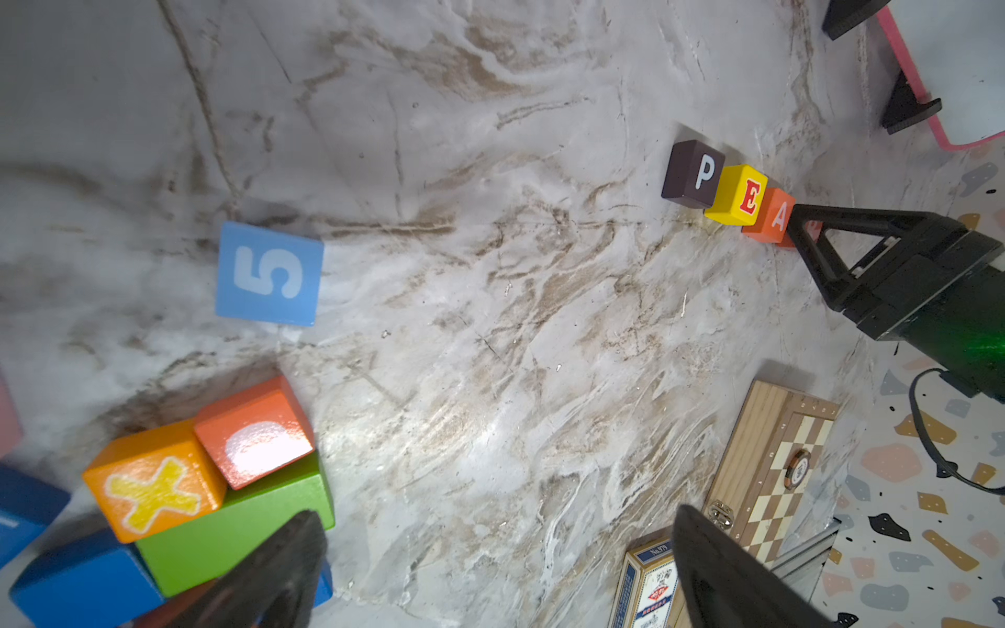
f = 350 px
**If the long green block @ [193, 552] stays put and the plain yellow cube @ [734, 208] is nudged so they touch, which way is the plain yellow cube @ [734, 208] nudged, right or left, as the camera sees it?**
Left.

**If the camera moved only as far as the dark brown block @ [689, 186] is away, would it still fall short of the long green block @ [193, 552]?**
No.

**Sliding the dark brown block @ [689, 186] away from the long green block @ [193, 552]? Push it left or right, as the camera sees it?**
Right.

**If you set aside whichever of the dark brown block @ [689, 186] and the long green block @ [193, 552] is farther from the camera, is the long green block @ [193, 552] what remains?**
Yes.

